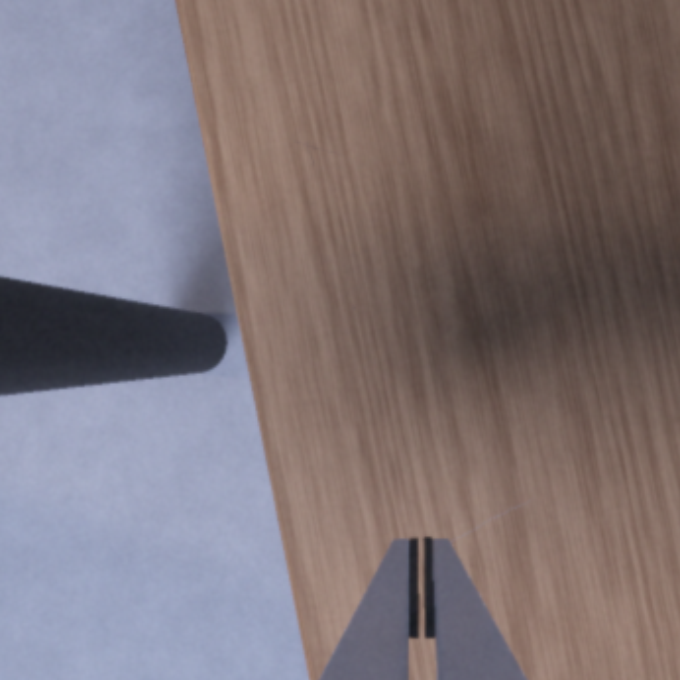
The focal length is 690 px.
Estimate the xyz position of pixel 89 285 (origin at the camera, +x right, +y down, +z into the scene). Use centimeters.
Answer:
(-36.4, -8.0, 107.1)

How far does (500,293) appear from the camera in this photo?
0.19m

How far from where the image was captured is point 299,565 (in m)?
0.19

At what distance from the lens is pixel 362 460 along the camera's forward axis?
18.8 centimetres

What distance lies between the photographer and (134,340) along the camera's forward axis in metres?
0.70

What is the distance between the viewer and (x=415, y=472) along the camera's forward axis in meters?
0.19

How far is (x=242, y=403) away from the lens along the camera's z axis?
104.7cm

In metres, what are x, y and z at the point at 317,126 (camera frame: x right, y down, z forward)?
(-0.006, -0.058, 0.191)

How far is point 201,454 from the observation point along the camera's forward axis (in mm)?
1052

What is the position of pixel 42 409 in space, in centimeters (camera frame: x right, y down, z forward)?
(-43.1, 10.2, 107.4)

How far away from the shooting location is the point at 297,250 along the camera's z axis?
191 millimetres

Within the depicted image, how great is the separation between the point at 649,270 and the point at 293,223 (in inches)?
3.87

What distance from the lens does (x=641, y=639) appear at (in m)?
0.18
